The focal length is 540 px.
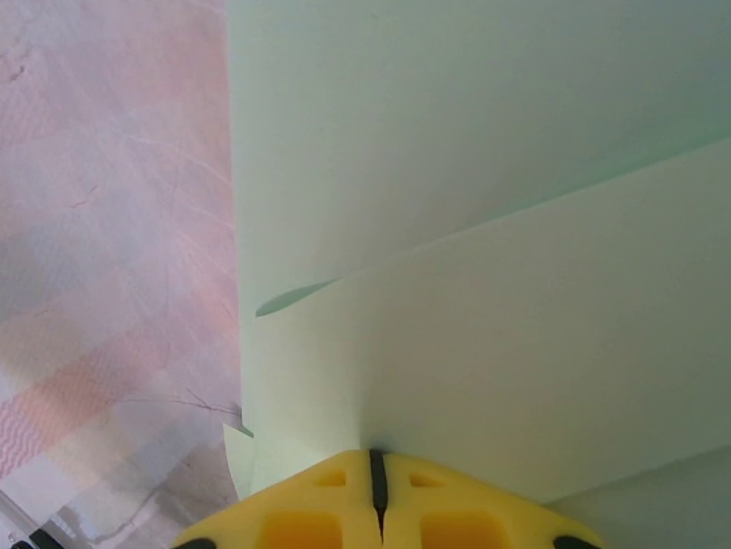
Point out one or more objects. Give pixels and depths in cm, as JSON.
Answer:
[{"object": "paper plane", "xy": [518, 222], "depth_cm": 5.7}]

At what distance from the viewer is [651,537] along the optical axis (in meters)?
0.066

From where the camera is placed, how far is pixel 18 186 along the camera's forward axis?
0.133 metres

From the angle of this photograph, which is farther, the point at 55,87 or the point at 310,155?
the point at 55,87

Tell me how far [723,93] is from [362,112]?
0.116 ft

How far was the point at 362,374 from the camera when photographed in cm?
8.5

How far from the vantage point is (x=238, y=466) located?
0.133m

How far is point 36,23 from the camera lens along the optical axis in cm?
9.4

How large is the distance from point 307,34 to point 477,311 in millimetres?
38

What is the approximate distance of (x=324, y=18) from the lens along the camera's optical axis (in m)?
0.059

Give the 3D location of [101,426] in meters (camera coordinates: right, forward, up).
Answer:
(-0.095, 0.192, -0.054)

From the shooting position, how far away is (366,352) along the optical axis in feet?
0.269

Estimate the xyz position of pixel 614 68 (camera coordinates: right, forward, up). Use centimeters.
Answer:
(2.1, 4.4, 1.7)

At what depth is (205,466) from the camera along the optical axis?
14.8 cm

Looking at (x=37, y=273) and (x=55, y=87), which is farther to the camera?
(x=37, y=273)

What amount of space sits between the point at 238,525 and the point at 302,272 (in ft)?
0.118

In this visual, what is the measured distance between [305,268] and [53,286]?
10.7 centimetres

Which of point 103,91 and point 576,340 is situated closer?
point 576,340
